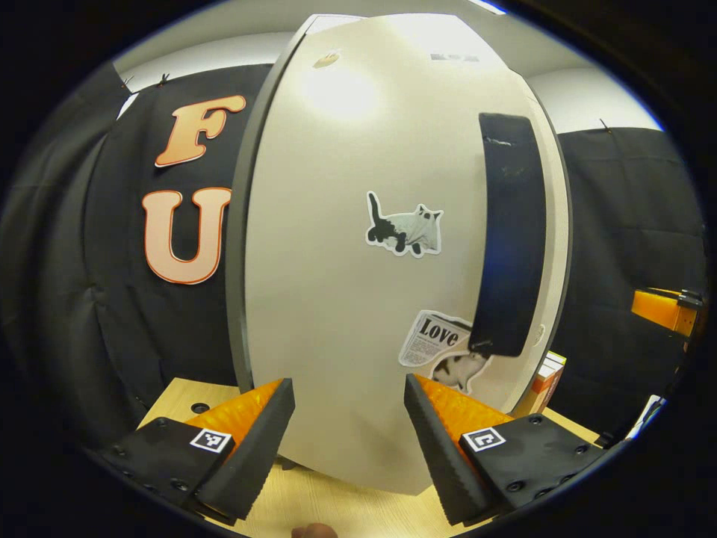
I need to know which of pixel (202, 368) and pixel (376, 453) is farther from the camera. pixel (202, 368)
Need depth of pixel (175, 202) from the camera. around 48.0 centimetres
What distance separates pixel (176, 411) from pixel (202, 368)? around 19.2 centimetres
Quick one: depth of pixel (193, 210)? around 50.9 centimetres
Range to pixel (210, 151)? around 49.6 centimetres
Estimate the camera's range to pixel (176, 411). around 38.0 centimetres
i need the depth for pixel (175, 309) around 50.7 centimetres
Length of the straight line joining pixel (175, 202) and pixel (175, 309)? around 33.5 centimetres
